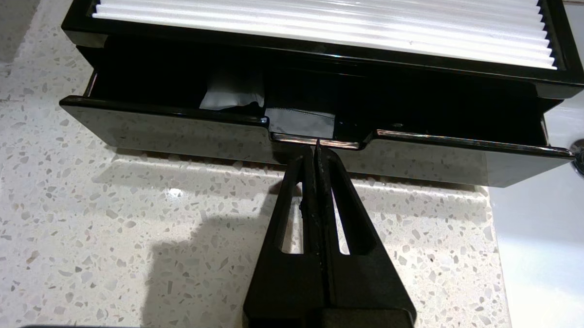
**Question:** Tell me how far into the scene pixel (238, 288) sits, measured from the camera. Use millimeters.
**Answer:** 155 mm

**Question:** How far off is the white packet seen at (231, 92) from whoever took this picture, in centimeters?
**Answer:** 16.0 cm

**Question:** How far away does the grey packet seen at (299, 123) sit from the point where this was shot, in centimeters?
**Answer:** 16.8 cm

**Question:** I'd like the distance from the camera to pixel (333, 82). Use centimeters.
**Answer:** 14.3 cm

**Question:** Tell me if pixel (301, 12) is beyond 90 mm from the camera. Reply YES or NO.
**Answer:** YES

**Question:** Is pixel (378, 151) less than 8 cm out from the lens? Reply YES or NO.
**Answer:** NO

